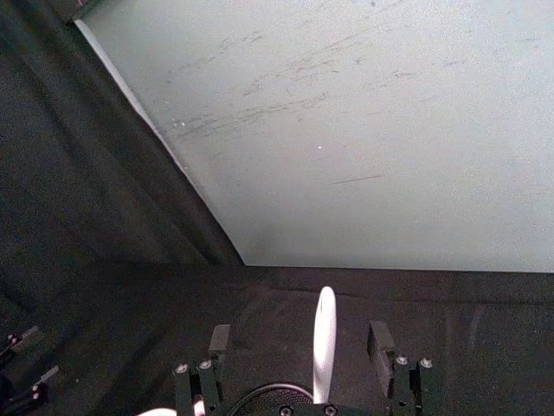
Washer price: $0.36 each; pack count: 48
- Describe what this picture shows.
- A black gripper is at the bottom with a slim, rounded white object between its fingers, in front of black cloth and a scuffed grey surface.
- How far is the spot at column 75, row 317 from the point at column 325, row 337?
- About 0.680 metres
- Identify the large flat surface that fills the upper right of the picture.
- It is a plain grey surface, like a tabletop or board, with dark scuff marks on it.
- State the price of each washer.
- Each washer costs $0.36.
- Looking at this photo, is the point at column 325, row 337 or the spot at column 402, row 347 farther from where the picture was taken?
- The spot at column 402, row 347
